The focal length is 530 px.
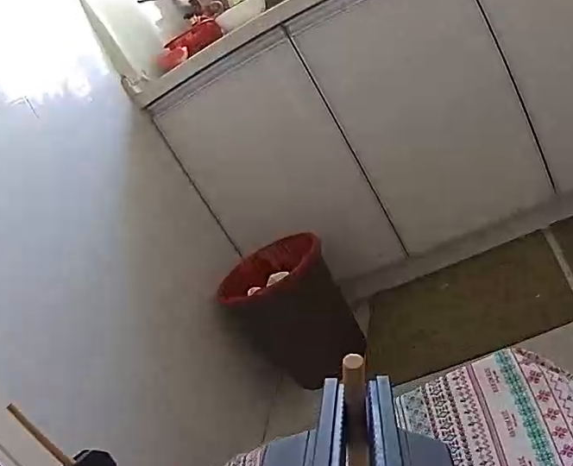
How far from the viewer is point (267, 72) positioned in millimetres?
1157

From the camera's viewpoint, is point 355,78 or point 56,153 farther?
point 355,78

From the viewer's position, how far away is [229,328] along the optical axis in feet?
4.022

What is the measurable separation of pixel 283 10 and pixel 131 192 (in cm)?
49.9

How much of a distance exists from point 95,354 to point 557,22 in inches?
43.46

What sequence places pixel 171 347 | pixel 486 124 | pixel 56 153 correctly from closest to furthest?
pixel 56 153 < pixel 171 347 < pixel 486 124

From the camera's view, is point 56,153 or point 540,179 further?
point 540,179

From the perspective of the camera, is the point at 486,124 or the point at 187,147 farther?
the point at 187,147

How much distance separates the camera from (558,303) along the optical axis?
3.240ft

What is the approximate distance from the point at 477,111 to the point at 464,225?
11.39 inches

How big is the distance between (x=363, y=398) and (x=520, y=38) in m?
1.103

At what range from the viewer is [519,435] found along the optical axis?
494 millimetres

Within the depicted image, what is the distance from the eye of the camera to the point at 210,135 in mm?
1258

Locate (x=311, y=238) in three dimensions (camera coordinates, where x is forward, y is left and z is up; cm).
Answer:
(120.7, -5.7, -1.3)

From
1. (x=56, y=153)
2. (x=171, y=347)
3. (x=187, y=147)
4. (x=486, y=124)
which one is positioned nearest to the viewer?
(x=56, y=153)

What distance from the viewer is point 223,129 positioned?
49.01 inches

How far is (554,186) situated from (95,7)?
119.6 cm

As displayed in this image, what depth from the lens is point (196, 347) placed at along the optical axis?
1087 millimetres

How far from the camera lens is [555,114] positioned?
3.483 feet

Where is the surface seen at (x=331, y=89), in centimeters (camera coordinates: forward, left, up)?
(114.8, -9.5, 31.8)

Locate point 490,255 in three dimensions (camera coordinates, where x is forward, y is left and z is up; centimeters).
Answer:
(126.8, -50.9, -5.4)

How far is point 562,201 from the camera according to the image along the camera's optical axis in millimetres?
1161

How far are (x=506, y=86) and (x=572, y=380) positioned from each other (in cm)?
74.8
